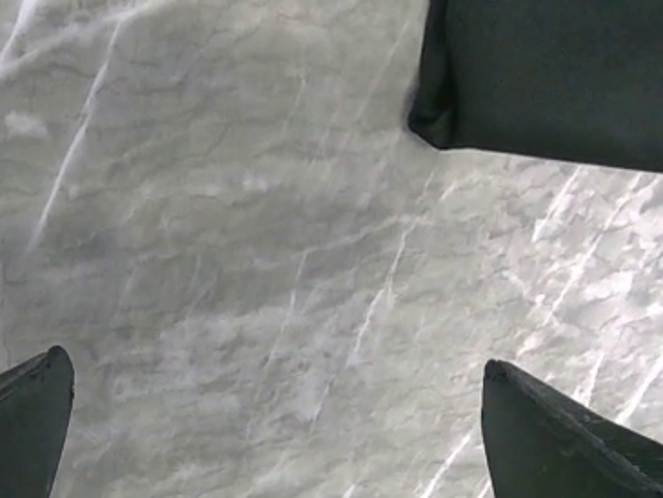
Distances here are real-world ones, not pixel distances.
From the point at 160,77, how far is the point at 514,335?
0.517 ft

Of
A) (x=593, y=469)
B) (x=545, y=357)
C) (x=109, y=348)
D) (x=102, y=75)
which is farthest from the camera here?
(x=545, y=357)

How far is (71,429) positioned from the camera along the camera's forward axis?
0.19m

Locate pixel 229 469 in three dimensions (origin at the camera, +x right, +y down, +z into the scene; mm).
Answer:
(-32, 70, 221)

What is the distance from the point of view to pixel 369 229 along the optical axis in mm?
216

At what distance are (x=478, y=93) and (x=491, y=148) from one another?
0.02m

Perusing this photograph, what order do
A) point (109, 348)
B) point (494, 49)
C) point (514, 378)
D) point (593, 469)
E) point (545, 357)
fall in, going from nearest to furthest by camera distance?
point (593, 469)
point (514, 378)
point (109, 348)
point (494, 49)
point (545, 357)

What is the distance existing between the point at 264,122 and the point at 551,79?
0.10 meters

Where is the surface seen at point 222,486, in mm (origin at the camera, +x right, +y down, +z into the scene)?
(-35, 75, 221)

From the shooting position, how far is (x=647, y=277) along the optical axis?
0.29 metres

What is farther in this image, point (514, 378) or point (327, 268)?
point (327, 268)

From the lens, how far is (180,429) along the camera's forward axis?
0.681 feet

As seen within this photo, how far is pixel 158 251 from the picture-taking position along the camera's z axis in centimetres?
18.6

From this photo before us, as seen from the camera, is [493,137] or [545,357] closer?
[493,137]

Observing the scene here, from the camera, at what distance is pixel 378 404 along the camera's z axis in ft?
0.79

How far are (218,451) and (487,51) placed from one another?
0.474ft

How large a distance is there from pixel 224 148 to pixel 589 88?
0.410ft

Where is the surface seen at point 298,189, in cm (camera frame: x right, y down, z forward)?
(-0.9, -1.6, 20.0)

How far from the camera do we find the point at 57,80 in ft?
0.53

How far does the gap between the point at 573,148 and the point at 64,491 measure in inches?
7.58

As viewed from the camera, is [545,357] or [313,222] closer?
[313,222]

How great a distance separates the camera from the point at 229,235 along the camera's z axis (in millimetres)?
194

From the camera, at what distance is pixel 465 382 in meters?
0.26
